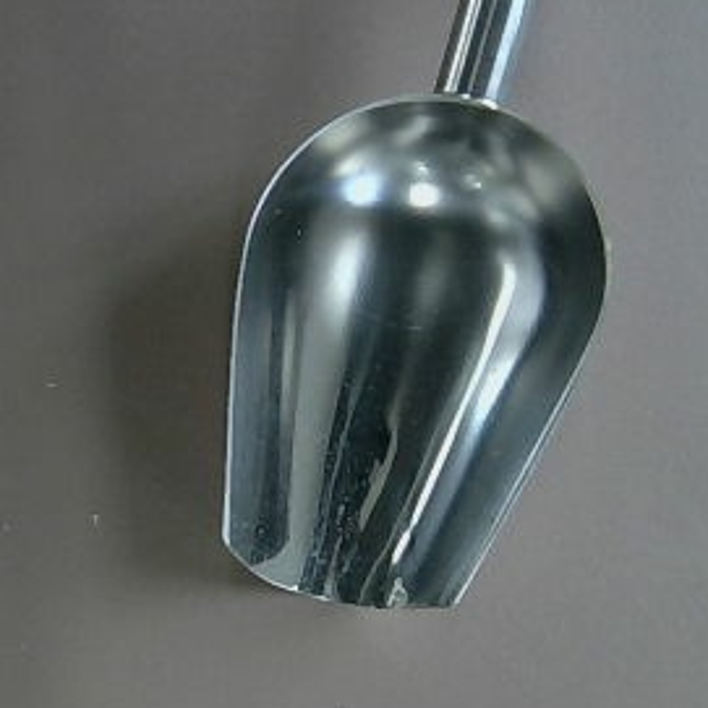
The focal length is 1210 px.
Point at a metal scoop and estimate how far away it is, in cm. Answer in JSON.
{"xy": [424, 267], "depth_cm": 34.1}
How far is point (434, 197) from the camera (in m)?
0.34
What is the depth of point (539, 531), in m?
0.36
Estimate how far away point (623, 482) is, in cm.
36.3
